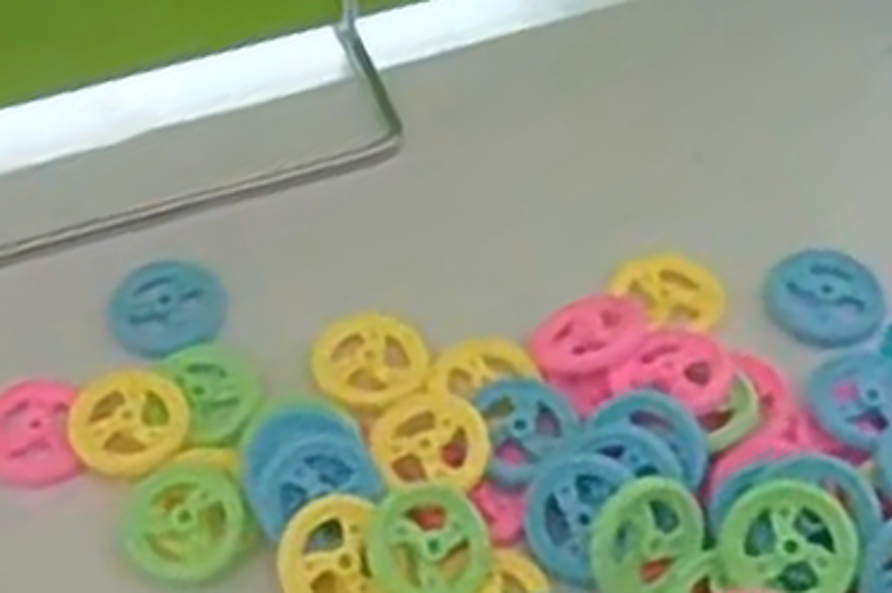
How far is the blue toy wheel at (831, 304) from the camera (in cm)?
43.8
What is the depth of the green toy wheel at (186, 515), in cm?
39.8
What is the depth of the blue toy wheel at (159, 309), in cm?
44.8
